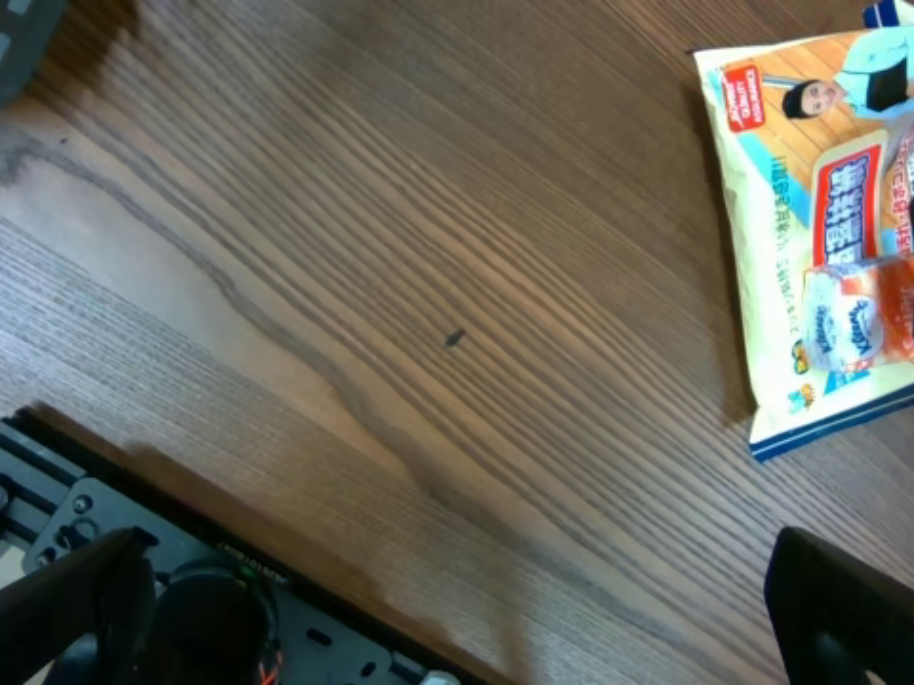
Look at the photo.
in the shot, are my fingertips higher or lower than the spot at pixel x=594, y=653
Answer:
higher
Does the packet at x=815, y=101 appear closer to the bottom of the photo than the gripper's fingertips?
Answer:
no
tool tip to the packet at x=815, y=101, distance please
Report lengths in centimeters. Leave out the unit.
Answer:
29
